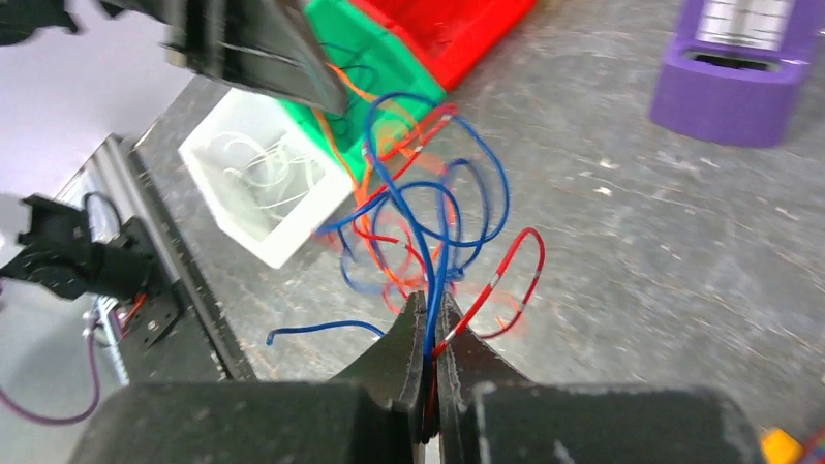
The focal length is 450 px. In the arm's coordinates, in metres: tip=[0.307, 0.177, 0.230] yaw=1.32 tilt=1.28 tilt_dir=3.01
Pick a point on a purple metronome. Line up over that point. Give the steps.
Purple metronome: at (740, 52)
Where the gripper would land: (546, 367)
Offset right in the image: about 0.153 m
Offset up in the image: about 0.180 m
Image right, in the arm's axes = (cos(yaw), sin(yaw)) = (cos(1.32), sin(1.32)) = (0.248, 0.969)
Image up, in the arm's axes = (-sin(yaw), cos(yaw)) = (-0.969, 0.248)
Move = offset right * image right + offset up * image up = 0.153 * (0.248, 0.969) + 0.180 * (-0.969, 0.248) = (-0.136, 0.193) m
Goal = tip + move = (0.307, 0.177) + (-0.136, 0.193) = (0.171, 0.370) m
Distance to move = sqrt((-0.136)^2 + 0.193^2) = 0.236 m
Lined up to begin with (within 0.02 m)? 0.236 >= 0.02, so no
